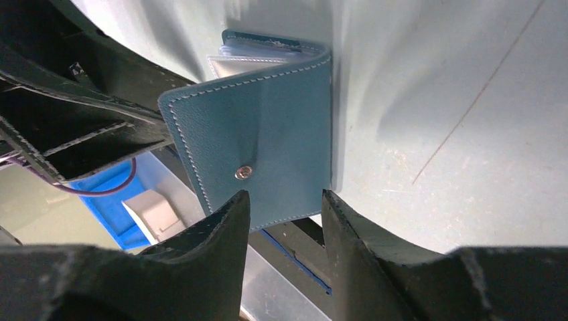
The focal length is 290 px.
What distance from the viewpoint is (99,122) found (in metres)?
0.172

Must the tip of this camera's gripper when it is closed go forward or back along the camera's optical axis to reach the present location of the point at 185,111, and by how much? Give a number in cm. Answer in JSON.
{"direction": "back", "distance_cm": 2.2}

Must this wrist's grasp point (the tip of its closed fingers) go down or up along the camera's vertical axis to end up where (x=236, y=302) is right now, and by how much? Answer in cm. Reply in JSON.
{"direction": "down", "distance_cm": 3.2}

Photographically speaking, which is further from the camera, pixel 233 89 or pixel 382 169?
pixel 382 169

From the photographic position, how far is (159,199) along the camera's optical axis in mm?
559

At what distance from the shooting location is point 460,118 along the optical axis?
4.42 inches

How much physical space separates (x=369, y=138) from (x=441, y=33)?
59mm

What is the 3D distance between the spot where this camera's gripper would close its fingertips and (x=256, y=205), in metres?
0.028

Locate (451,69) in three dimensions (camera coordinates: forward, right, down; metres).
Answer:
(0.105, 0.061, -0.034)

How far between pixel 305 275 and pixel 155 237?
0.377 metres

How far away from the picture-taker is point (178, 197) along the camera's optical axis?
1.607ft

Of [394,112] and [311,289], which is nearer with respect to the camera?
[394,112]

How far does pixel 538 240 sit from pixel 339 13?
0.126m

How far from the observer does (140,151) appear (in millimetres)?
186

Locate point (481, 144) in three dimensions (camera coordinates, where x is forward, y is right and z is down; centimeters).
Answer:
(11.2, 7.7, -0.7)

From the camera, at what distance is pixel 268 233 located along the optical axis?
12.04 inches

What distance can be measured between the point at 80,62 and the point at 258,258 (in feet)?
0.923

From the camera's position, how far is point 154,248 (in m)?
0.075

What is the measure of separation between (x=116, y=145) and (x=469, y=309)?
200mm

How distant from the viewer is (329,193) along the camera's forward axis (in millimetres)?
136

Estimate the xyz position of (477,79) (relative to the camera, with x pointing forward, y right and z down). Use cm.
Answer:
(10.1, 6.8, -2.9)

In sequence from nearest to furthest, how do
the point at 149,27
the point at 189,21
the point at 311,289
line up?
the point at 189,21 → the point at 149,27 → the point at 311,289

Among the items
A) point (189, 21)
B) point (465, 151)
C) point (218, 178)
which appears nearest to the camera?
point (465, 151)

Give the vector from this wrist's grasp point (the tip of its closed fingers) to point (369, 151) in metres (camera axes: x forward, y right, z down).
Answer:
(0.004, 0.045, -0.023)

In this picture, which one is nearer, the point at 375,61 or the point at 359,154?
the point at 375,61

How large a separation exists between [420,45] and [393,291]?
0.093 meters

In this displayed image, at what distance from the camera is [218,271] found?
0.075 meters
